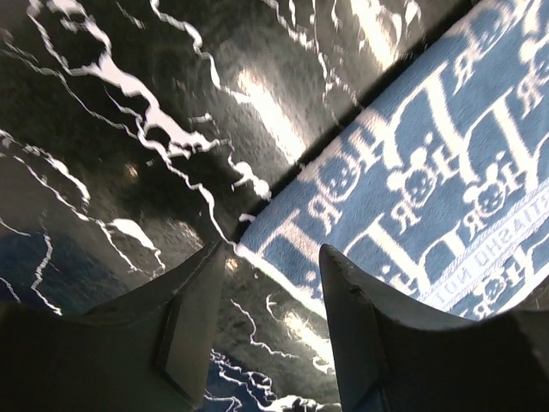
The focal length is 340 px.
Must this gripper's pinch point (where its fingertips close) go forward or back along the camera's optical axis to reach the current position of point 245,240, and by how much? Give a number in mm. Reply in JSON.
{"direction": "forward", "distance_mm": 55}

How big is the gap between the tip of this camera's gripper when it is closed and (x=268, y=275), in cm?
7.1

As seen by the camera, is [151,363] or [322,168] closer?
[151,363]

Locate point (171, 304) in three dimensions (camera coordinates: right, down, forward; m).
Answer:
(-0.025, 0.023, 0.081)

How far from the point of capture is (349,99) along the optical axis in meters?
0.19

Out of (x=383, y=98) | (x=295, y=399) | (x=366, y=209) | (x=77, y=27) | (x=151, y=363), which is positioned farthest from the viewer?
(x=295, y=399)

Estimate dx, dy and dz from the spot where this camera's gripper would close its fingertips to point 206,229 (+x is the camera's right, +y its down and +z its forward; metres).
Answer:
(-0.039, -0.007, 0.046)

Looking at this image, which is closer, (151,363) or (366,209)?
(151,363)

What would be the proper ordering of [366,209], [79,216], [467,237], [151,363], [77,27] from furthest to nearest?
[467,237] > [366,209] > [79,216] > [77,27] > [151,363]

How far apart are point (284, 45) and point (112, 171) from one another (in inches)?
4.26

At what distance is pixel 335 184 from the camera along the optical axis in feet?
0.67

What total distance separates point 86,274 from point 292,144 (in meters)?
0.14

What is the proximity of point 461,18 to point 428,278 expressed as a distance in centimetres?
17.4

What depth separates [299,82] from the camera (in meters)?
0.18

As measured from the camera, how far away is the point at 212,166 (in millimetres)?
182

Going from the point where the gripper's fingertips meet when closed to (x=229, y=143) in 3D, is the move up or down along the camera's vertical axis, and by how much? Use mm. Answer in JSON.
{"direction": "up", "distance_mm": 55}

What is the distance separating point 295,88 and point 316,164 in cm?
4.5

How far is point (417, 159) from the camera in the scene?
8.32 inches

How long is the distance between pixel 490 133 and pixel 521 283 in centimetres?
15.6

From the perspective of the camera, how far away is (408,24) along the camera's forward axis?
0.608 feet

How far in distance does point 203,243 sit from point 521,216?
241mm

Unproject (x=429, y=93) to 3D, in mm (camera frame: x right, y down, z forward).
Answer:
(91, -68, 197)

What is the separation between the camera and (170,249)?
0.632 ft

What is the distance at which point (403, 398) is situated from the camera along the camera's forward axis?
62 mm

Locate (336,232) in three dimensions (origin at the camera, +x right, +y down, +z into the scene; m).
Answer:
(0.039, 0.015, 0.216)

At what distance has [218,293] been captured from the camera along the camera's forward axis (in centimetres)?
13.8

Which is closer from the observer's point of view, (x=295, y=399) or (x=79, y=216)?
(x=79, y=216)
